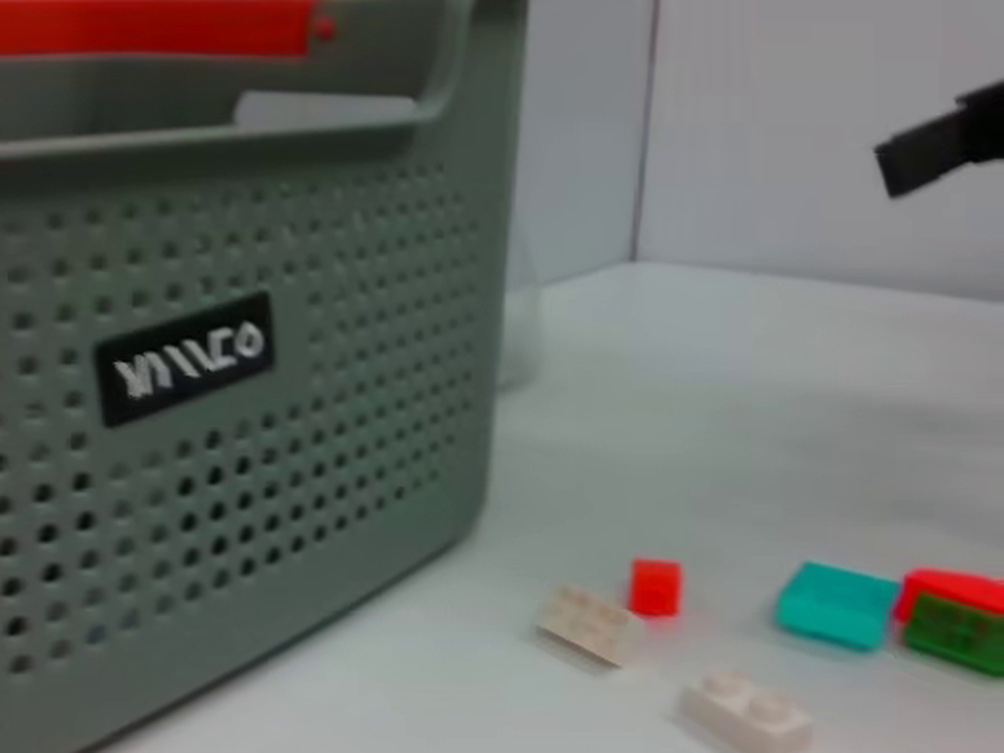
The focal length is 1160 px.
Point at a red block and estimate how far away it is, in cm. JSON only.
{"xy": [656, 579], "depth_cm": 38.3}
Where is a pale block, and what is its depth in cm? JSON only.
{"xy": [585, 621], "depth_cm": 36.2}
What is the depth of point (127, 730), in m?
0.324
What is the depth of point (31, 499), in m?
0.270
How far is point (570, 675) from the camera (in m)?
0.352
